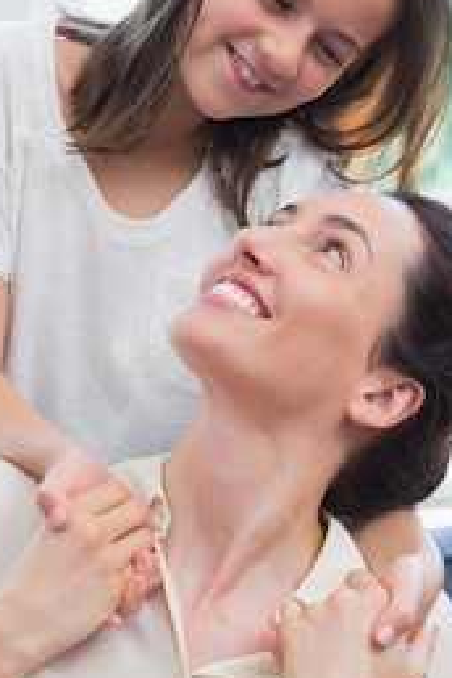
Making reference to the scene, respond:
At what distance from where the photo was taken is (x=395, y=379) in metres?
1.76

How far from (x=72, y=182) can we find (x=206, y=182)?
134 mm

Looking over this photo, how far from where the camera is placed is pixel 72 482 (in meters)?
1.65

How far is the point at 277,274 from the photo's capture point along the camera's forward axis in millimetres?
1695

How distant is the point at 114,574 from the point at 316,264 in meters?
0.31

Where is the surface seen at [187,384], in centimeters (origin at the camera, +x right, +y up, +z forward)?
(-4, -5, 207)

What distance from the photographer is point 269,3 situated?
193 centimetres

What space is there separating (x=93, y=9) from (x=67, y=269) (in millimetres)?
810

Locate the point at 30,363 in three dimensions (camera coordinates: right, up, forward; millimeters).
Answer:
(-196, -25, 2105)

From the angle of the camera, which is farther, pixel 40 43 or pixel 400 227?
pixel 40 43

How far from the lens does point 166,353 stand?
2.08 meters

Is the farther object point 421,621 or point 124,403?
point 124,403

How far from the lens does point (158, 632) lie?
5.51 ft

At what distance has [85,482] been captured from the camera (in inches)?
65.3

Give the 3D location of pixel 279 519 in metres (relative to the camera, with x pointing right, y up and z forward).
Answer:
(0.05, -0.15, 1.76)

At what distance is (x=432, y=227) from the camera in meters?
1.78

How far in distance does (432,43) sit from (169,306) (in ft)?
1.17

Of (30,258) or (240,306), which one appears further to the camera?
(30,258)

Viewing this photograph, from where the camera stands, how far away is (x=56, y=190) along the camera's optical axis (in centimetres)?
208

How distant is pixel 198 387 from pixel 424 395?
35 centimetres

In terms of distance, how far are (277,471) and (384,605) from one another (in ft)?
0.56
